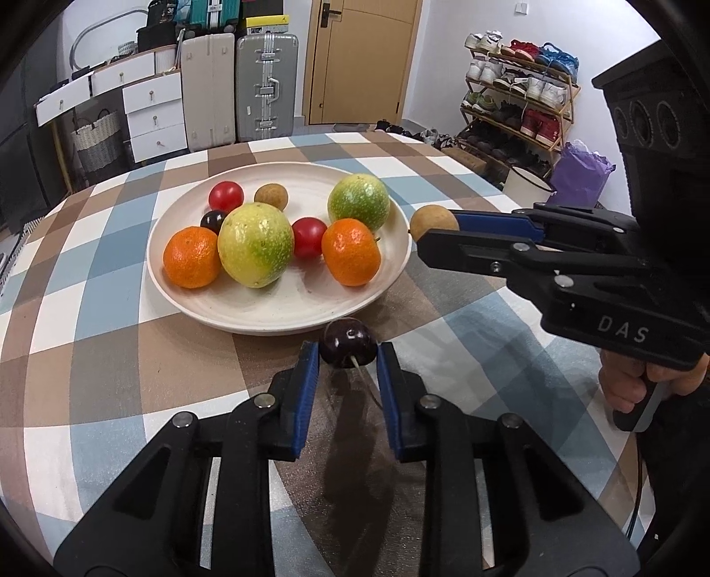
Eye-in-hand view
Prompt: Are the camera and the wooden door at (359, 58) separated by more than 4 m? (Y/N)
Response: N.

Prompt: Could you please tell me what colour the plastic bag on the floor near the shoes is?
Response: Purple

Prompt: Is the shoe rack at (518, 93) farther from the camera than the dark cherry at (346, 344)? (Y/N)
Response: Y.

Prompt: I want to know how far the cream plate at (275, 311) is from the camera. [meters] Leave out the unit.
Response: 0.194

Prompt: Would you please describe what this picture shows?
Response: A gripper holds a dark cherry above a checked tablecloth in front of a plate of fruit, while a second hand-held gripper on the right holds a small round brown fruit.

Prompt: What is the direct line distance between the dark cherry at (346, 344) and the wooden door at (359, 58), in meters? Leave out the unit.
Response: 2.609

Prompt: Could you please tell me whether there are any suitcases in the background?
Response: Yes, there are.

